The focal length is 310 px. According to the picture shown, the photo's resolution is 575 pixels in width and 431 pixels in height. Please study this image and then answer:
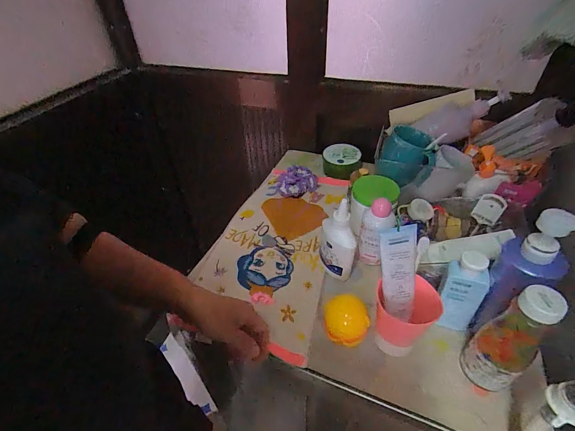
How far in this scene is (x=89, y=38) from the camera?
2.164ft

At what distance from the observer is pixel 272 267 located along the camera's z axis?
618 millimetres

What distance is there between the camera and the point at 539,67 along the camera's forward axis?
0.646 m

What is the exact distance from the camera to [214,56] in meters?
0.823

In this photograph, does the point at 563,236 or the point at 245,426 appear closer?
the point at 563,236

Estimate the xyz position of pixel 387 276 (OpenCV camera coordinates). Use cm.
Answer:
(14.1, 8.7, 43.8)

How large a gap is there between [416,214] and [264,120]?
1.772ft

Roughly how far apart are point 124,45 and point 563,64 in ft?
3.517

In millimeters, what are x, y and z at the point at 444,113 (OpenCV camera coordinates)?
(354, -230, 700)

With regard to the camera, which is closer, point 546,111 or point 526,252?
point 526,252

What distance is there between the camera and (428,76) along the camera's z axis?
0.896m

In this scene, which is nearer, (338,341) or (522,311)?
(522,311)

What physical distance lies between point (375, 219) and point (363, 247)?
0.071m

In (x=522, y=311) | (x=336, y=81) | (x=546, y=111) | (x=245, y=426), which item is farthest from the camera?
(x=245, y=426)

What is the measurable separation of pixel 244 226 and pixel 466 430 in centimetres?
51.5

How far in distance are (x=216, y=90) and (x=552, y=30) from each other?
2.544 feet

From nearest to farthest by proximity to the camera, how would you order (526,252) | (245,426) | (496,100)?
(526,252), (496,100), (245,426)

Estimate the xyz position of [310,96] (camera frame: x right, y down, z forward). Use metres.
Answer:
(0.064, -0.336, 0.879)

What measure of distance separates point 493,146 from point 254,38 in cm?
52.7

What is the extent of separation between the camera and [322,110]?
905 mm

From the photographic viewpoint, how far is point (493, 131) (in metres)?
0.614

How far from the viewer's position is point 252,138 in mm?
995

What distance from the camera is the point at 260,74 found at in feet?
2.763
